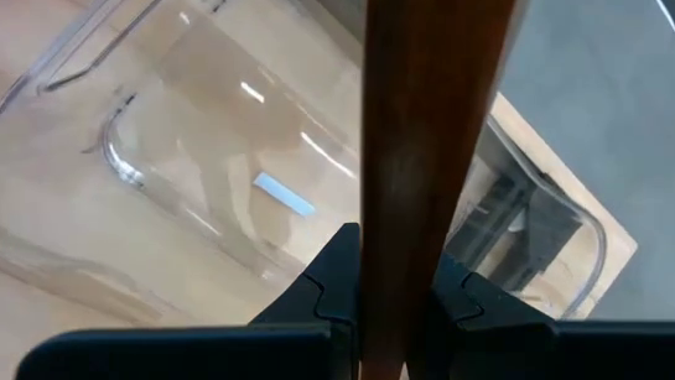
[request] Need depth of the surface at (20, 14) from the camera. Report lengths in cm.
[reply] Approx. 20.1 cm
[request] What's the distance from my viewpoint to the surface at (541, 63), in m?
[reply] Approx. 1.314 m
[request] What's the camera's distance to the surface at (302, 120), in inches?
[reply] Approx. 10.1 in
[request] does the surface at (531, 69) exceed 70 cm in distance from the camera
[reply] Yes
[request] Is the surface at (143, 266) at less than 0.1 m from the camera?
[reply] No
